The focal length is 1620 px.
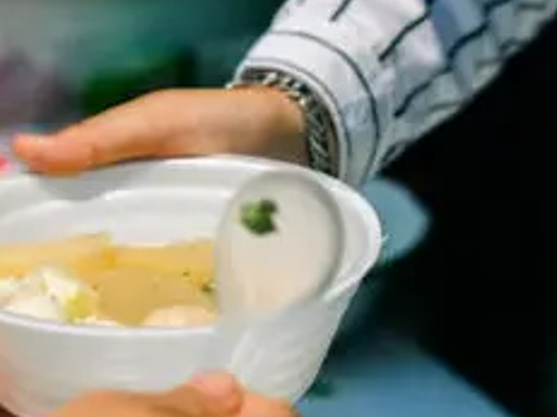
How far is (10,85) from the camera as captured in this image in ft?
8.25

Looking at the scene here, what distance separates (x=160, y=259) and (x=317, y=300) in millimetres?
206

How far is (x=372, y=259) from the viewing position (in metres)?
1.04

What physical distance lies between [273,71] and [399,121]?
0.48 ft

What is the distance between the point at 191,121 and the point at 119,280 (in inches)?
7.9

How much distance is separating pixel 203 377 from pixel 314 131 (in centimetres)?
50

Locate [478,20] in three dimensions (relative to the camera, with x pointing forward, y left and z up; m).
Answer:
(1.56, -0.19, 0.18)

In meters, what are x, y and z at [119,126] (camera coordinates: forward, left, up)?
(1.24, 0.12, 0.06)

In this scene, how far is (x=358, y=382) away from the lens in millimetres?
1838

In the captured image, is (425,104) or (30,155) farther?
(425,104)

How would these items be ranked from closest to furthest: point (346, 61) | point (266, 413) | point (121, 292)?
1. point (266, 413)
2. point (121, 292)
3. point (346, 61)

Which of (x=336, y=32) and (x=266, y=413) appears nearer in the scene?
(x=266, y=413)

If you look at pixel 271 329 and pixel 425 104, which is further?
pixel 425 104

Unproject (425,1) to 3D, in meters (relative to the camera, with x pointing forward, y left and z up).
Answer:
(1.52, -0.14, 0.19)

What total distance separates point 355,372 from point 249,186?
0.83m

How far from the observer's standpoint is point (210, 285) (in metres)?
1.10

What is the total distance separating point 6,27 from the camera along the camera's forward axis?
2.47m

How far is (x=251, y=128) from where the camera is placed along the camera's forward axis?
1340mm

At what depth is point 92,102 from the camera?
244 cm

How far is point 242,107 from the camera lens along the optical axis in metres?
1.34

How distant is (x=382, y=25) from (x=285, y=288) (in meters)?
0.55

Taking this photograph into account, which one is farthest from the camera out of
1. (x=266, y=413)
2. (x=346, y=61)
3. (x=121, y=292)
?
(x=346, y=61)

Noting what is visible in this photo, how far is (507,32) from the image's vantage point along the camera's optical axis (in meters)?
1.61
